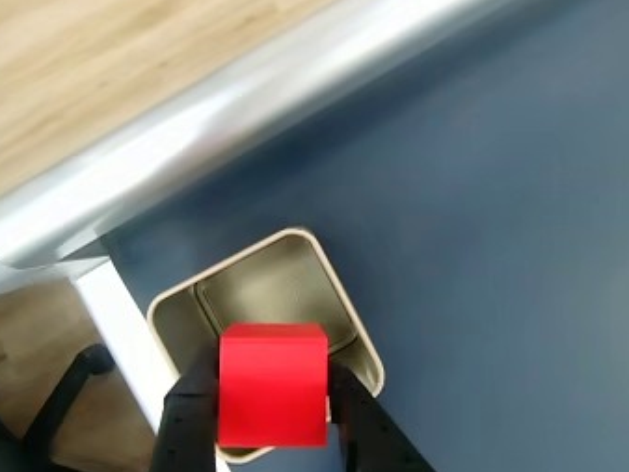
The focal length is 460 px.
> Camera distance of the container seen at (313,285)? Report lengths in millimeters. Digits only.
228
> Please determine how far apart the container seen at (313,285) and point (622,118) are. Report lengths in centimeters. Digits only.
17.7
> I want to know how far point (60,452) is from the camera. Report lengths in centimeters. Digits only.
97.7
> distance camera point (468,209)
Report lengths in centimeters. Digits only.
24.1
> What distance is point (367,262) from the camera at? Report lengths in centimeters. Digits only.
24.1
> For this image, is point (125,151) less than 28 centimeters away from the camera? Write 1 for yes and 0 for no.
1
